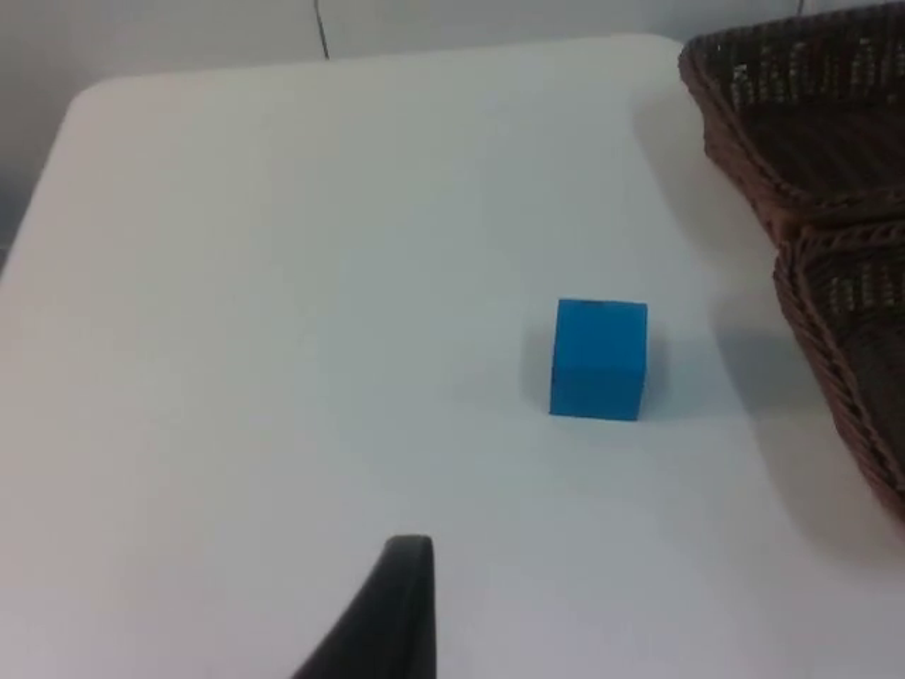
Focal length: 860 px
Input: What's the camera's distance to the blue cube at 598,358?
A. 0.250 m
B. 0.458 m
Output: B
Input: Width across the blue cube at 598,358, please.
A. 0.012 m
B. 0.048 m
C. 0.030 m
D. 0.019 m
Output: B
